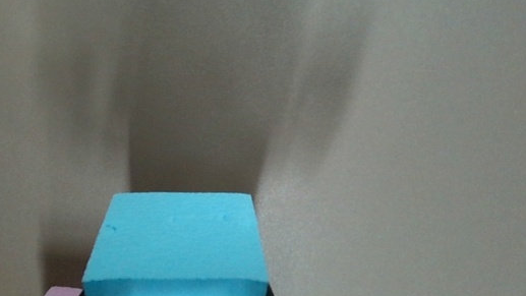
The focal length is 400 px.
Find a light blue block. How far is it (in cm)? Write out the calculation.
Position in the image: (175, 276)
Edge pixels: (84, 290), (266, 290)
Apparent span = 266 − 84 = 182 px
Real span ≈ 5.6 cm
Distance = focal length × real span / apparent span = 400 × 5.6 / 182 = 12.3 cm
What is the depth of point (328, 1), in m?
0.168
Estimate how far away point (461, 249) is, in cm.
19.4
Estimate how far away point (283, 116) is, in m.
0.183
